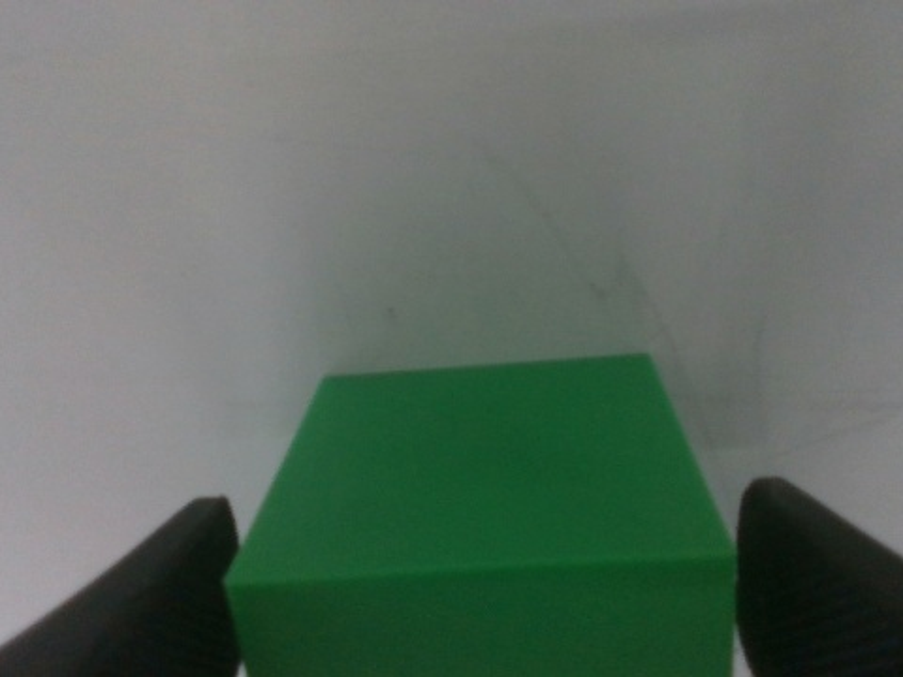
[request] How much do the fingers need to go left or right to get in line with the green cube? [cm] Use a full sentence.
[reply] The side offset from the fingertips to the green cube works out to 0.2 cm left.
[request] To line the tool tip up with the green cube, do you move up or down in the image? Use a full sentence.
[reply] To line up on the green cube, the camera view shows the gripper should go up.
